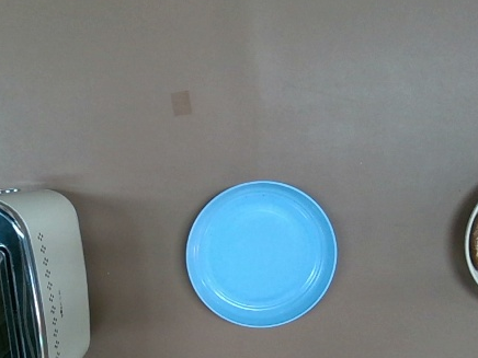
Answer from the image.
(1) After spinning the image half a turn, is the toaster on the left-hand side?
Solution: No
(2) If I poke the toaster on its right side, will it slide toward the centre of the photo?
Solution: No
